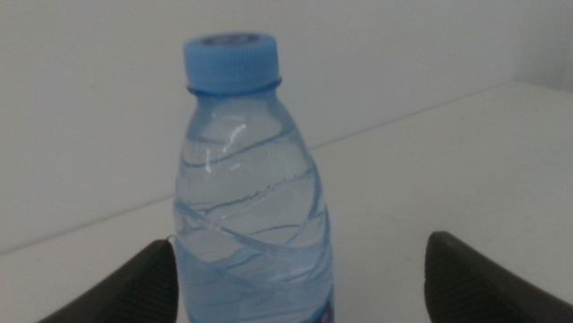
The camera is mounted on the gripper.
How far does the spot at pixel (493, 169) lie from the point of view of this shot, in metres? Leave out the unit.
0.383
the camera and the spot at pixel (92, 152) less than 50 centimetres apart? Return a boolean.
true
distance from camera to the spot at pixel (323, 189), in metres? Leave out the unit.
0.374
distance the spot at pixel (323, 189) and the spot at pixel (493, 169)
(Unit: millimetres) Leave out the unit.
160
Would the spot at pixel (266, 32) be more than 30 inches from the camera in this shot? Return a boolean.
false
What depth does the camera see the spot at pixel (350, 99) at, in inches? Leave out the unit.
17.8
